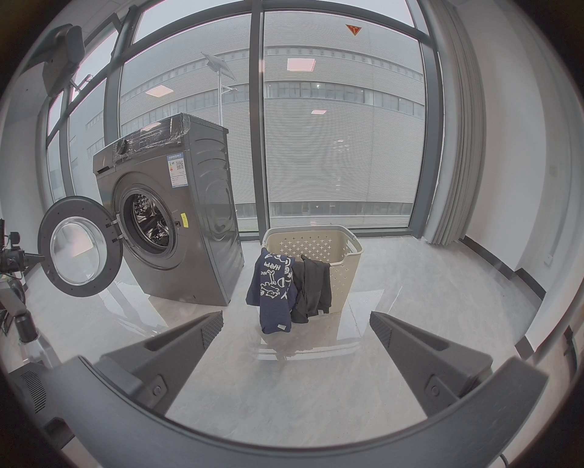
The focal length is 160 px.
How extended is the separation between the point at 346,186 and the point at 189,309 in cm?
139.0

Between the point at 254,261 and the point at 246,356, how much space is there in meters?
0.645

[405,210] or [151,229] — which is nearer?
[151,229]

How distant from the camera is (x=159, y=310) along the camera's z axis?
0.644 meters

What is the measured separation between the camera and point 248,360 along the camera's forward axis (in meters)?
0.494

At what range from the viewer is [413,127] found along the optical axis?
1005 mm

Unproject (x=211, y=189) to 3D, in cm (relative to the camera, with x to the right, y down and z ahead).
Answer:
(-33.0, -18.2, 58.9)

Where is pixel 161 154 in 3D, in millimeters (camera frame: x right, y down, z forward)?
(-427, -259, 390)

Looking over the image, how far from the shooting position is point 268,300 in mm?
528

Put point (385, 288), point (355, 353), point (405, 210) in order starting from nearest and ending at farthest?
1. point (355, 353)
2. point (385, 288)
3. point (405, 210)

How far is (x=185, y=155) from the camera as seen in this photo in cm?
40.4

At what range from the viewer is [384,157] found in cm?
114.0

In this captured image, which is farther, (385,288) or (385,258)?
(385,258)

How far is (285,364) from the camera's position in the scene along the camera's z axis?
48.7 cm

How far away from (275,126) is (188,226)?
0.950 meters

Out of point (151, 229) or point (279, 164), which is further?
point (279, 164)

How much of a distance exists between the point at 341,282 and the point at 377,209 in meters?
1.060

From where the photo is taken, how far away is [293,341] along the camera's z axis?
57.7 centimetres

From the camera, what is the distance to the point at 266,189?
4.002 feet

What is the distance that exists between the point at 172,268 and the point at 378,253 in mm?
1330

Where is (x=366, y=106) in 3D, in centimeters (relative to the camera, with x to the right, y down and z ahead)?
(57.1, -98.1, 94.9)

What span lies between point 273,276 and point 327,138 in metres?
1.085

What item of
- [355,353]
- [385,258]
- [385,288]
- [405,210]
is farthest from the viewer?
[405,210]
